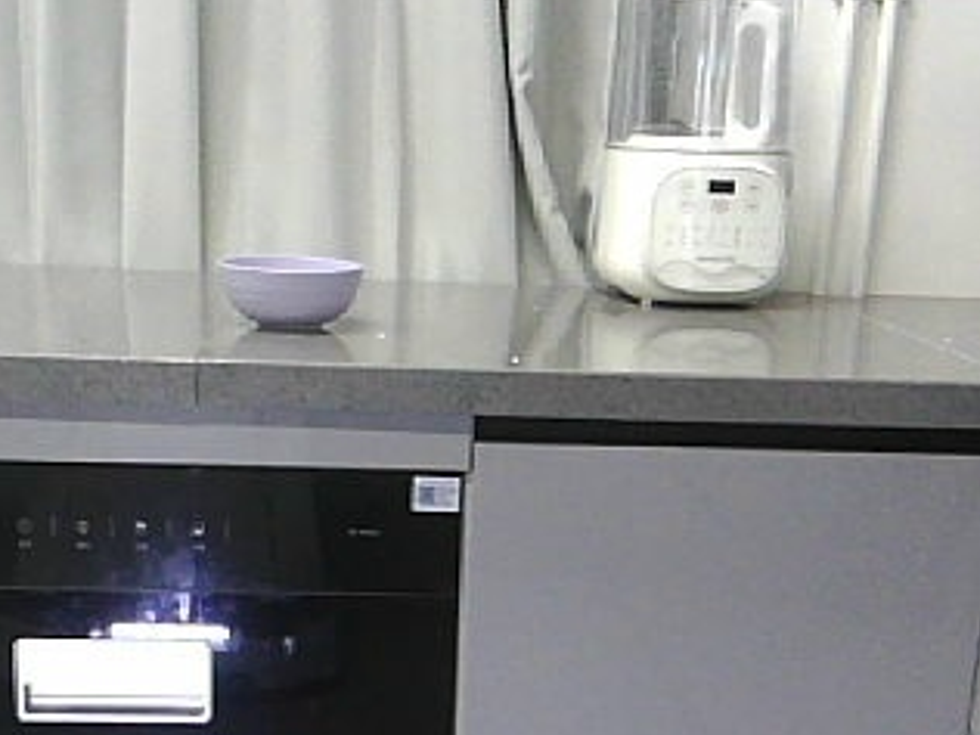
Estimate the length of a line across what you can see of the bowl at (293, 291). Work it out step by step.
Actual span: about 11.6 cm
Endpoints: (224, 291), (355, 291)
Apparent span = 355 - 224 = 131 px
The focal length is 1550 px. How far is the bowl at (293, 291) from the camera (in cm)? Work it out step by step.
Depth = focal length * actual span / apparent span = 1550 * 11.6 / 131 = 137.3 cm
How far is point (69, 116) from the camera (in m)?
1.78
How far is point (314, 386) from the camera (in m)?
1.25
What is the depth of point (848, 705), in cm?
137.8
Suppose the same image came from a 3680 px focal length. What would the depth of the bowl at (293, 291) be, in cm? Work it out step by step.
Depth = focal length * actual span / apparent span = 3680 * 11.6 / 131 = 325.9 cm
